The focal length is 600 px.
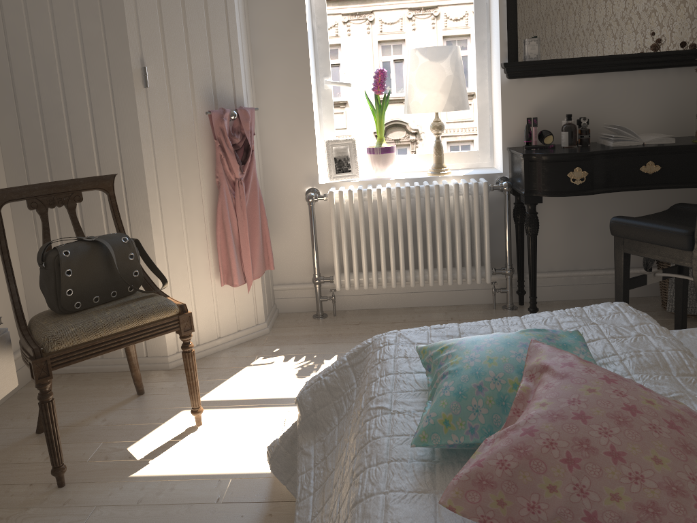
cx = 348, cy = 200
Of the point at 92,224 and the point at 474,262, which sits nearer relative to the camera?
the point at 92,224

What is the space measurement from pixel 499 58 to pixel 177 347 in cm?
207

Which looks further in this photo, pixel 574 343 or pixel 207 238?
pixel 207 238

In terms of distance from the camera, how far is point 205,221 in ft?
8.97

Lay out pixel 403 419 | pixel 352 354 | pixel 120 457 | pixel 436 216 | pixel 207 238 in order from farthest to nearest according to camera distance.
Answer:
pixel 436 216 > pixel 207 238 > pixel 120 457 > pixel 352 354 > pixel 403 419

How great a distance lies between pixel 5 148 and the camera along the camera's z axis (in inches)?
99.8

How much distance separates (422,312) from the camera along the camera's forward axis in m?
3.12

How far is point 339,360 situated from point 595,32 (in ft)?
7.18

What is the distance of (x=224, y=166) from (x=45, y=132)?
75 centimetres

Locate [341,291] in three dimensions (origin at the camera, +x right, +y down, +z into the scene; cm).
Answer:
(-4, 48, 323)

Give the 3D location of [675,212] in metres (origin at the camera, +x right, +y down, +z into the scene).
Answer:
(1.35, 0.05, 2.48)

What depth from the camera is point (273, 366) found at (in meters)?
2.60

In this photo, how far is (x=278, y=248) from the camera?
322 cm

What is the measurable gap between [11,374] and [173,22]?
1493mm

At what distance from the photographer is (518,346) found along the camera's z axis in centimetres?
113

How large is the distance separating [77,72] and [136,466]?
154cm

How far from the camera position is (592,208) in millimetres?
3085

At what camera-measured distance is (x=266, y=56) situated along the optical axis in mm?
3047

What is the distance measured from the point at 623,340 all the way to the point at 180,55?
205 cm

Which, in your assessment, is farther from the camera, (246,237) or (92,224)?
(246,237)

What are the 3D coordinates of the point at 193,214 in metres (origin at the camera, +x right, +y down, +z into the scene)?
(-0.69, 0.06, 2.68)

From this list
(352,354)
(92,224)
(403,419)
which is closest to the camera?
(403,419)

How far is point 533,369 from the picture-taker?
3.34 feet
